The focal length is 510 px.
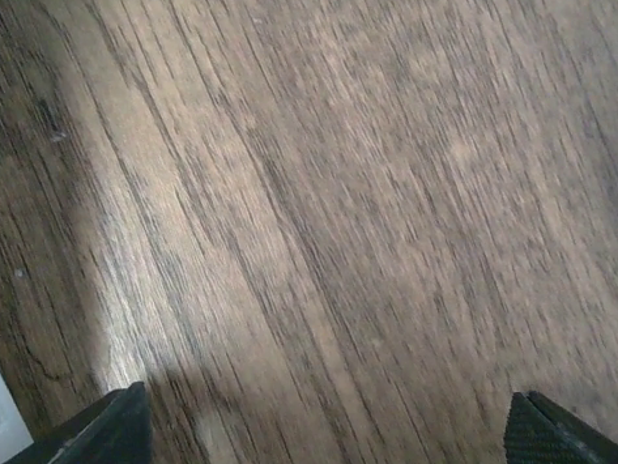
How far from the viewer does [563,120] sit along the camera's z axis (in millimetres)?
105

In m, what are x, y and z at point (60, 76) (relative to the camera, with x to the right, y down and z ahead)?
(-0.052, -0.033, 0.108)

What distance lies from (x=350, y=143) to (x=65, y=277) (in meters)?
0.06

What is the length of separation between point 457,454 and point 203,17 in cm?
10.4

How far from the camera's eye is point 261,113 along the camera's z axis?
0.11 meters

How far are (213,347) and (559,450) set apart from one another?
0.06 metres

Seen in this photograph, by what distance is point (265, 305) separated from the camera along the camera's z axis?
0.10 meters

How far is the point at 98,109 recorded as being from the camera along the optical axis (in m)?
0.11

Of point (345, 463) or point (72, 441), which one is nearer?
point (72, 441)

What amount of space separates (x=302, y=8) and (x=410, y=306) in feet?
0.22

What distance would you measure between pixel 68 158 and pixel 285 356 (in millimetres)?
60

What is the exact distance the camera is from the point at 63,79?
0.11 m

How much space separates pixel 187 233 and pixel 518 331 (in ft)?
0.23

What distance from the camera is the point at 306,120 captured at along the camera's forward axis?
0.11m

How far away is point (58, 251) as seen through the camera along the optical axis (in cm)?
10.5

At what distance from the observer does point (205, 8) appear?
109mm

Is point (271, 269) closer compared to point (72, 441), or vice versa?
point (72, 441)

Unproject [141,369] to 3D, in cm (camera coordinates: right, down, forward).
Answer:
(-3.3, 2.7, 10.2)

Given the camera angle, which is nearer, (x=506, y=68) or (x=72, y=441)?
(x=72, y=441)

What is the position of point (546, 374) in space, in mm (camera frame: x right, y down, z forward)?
(48, 29, 100)

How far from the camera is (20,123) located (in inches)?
4.23
